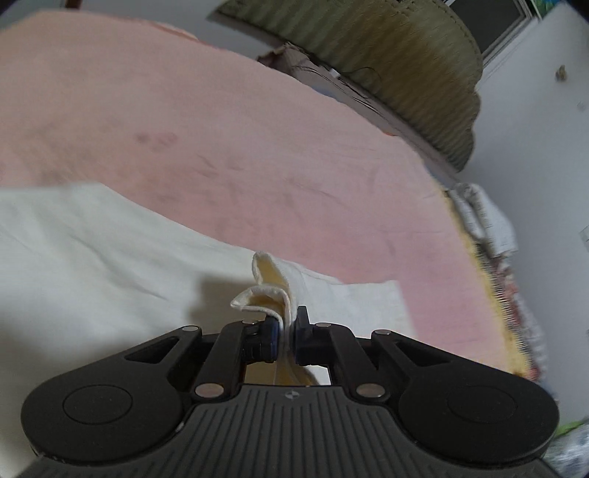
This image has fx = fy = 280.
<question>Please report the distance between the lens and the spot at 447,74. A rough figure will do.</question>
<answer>120 cm</answer>
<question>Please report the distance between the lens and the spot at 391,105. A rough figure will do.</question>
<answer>139 cm</answer>
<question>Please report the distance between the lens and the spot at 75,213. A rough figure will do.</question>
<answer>14 cm</answer>
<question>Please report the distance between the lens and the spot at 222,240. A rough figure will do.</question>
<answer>24 cm</answer>
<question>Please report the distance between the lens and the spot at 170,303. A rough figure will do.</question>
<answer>16 cm</answer>
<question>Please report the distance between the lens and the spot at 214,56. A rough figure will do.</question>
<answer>43 cm</answer>
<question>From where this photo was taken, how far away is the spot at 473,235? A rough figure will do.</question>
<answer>85 cm</answer>
